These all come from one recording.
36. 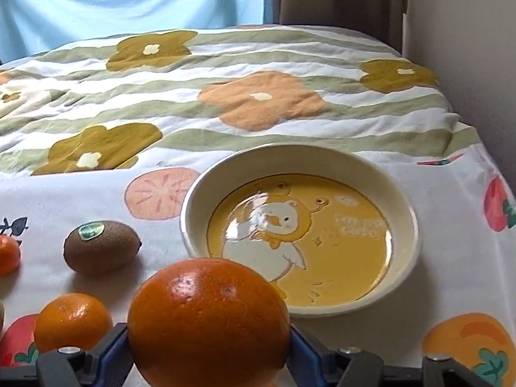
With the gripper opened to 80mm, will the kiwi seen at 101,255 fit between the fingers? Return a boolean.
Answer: True
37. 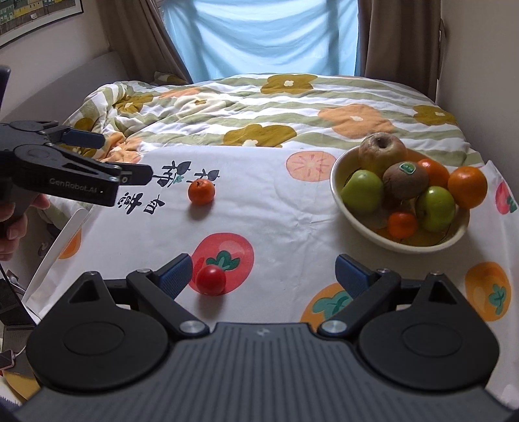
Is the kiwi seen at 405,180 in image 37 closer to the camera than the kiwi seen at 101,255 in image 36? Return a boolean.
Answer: True
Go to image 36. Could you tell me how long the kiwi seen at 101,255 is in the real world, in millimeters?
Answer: 67mm
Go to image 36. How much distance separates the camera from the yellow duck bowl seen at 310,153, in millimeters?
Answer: 391mm
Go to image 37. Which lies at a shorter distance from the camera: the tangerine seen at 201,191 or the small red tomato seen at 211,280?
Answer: The small red tomato
